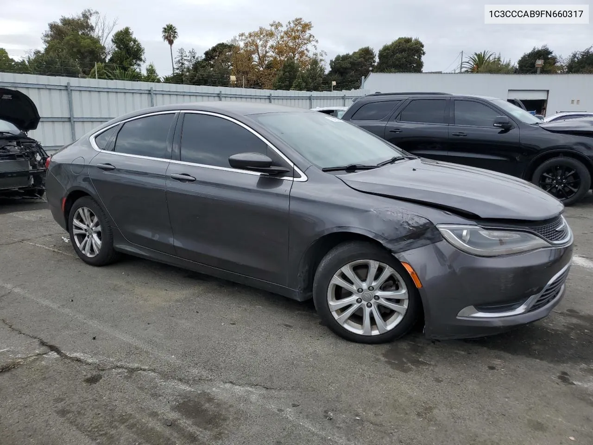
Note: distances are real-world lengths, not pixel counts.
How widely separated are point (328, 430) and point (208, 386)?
0.78 meters

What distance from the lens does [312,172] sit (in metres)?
3.46

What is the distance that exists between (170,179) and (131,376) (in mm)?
1751

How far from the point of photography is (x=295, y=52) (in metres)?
51.2

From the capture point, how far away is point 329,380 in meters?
2.84

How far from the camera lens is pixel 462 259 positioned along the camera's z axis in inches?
111

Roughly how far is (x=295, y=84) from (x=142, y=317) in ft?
117

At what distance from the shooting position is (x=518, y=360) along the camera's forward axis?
9.99 feet

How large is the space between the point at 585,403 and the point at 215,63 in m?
57.7

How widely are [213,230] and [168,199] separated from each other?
549 millimetres

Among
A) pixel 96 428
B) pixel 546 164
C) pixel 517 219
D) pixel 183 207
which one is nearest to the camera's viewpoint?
pixel 96 428

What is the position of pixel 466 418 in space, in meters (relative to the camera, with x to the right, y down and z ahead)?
(0.88, 1.01, 2.49)

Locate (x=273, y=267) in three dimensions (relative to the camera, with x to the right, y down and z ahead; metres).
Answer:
(-0.17, 0.33, 3.58)

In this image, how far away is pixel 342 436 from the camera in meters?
2.36

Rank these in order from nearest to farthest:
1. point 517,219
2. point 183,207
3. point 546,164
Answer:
point 517,219
point 183,207
point 546,164

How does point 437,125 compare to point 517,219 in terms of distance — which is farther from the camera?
point 437,125

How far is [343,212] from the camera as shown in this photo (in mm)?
3191

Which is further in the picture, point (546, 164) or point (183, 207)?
point (546, 164)

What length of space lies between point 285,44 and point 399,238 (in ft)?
169

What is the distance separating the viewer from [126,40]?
48.4 meters

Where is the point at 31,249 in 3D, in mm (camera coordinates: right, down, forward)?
(-3059, 308, 5582)

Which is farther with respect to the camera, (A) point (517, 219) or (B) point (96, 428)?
(A) point (517, 219)

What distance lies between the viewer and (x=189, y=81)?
155 ft
